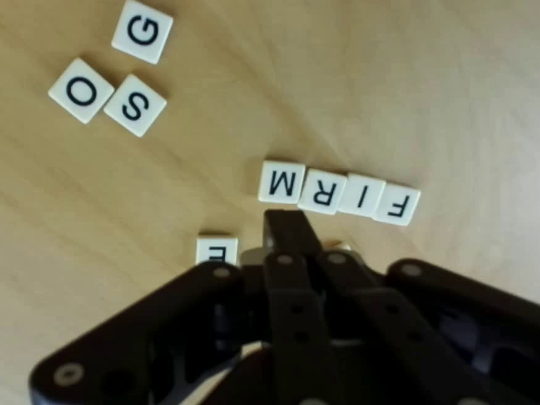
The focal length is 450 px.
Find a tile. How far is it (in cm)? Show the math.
Pixel: (143, 25)
Endpoints: (118, 22), (166, 41)
Span in pixels = √((166 - 118)² + (41 - 22)²) = 52 px
Actual span ≈ 1.9 cm
Distance from the camera = focal length × actual span / span in pixels = 450 × 1.9 / 52 = 16.4 cm
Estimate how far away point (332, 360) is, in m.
0.081
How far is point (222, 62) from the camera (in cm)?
18.4
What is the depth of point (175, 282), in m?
0.116
